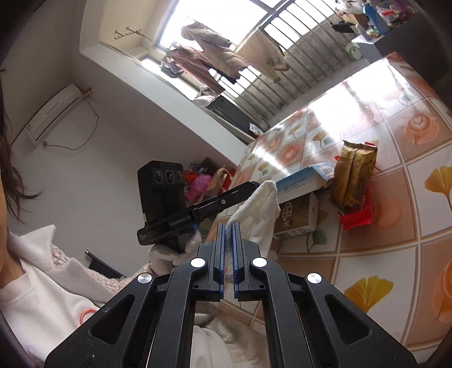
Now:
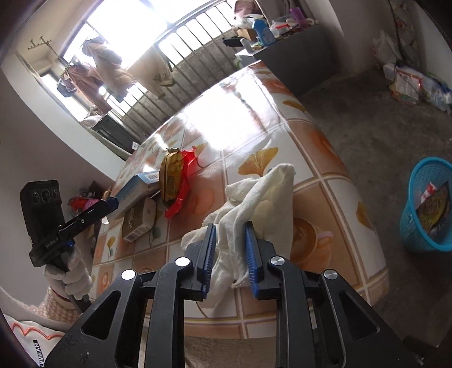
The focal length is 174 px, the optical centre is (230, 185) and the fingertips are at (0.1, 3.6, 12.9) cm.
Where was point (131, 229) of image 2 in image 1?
[287, 227]
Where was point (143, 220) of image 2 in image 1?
[309, 221]
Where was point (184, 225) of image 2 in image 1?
[361, 236]
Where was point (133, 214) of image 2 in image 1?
[291, 211]
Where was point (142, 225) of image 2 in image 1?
[307, 226]
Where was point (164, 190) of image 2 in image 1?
[346, 191]
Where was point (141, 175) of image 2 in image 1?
[317, 169]
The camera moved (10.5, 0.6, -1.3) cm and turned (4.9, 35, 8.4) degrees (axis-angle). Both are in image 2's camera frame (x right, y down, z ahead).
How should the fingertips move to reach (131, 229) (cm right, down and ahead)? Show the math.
In image 1: (287, 227)
Lens distortion: too large to triangulate
Estimated depth: about 24.0 cm
Right of the camera: about -15.9 cm
Down from the camera: about 6.9 cm
Offset = (right, down, depth) - fingertips = (-15.9, 6.9, 24.0) - (0.1, 3.6, 12.9) = (-16.0, 3.3, 11.1) cm
Would the fingertips close on that exact spot? no
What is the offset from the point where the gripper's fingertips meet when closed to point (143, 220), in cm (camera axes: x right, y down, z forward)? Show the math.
In image 1: (309, 221)
Lens distortion: too large to triangulate
Estimated depth: about 23.3 cm
Right of the camera: about -12.9 cm
Down from the camera: about 5.2 cm
Offset = (right, down, depth) - fingertips = (-12.9, 5.2, 23.3) - (0.1, 3.6, 12.9) = (-13.0, 1.6, 10.4) cm
Would the fingertips close on that exact spot? no
